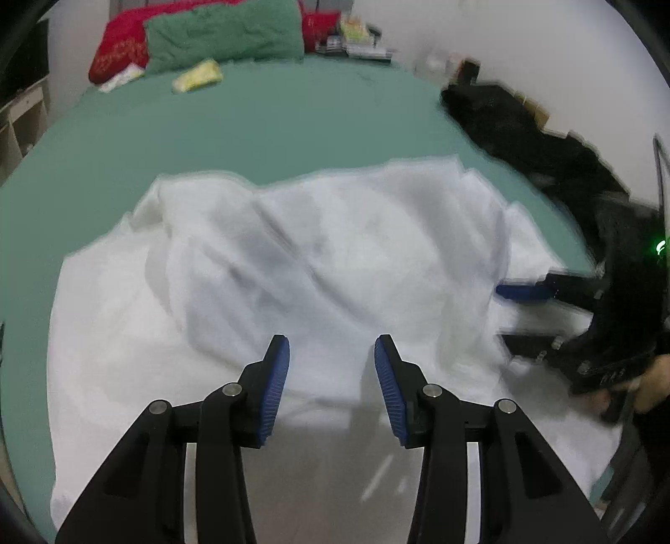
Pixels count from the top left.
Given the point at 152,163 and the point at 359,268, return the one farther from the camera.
The more distant is the point at 152,163.
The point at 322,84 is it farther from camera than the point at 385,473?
Yep
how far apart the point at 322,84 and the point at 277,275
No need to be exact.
The distance is about 519 mm.
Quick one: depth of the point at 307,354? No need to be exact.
About 131 mm.
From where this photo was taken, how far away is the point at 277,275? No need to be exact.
Approximately 139 mm.
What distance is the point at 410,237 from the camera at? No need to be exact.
Close to 170 mm.
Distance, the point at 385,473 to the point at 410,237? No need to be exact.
Somewhere around 147 mm.
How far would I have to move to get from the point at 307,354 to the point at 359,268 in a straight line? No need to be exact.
~59 mm
